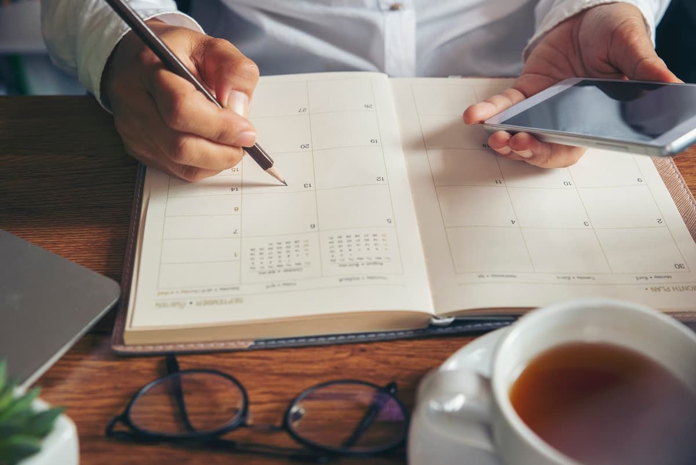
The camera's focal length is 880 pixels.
depth from camera for pixel [412, 335]
Report lengths in centimetres. A rough figure will do. Number only.
=> 45
depth from camera for the shirt cuff near [111, 41]
Report lengths in centimetres. A rough figure will do. Number only.
=> 54
depth from camera for the black eyeglass frame
Report lengths in centimetres. A rough figure will do. Number only.
=> 41
